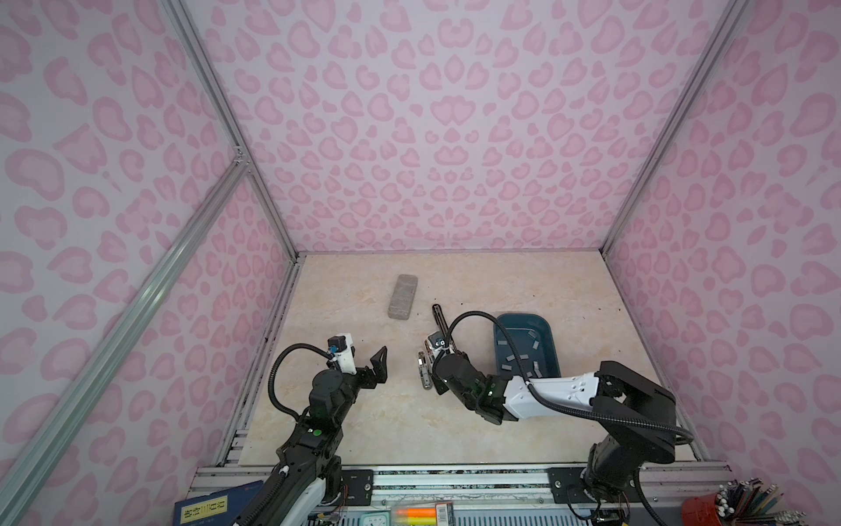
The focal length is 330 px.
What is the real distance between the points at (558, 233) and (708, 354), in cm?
57.9
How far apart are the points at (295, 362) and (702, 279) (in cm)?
112.7
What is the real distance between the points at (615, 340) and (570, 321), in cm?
13.8
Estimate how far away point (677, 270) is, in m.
0.933
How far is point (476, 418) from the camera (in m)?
0.849
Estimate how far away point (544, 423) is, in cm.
84.4
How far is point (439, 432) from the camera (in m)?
0.832
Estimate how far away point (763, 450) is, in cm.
69.5
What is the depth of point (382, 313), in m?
1.064
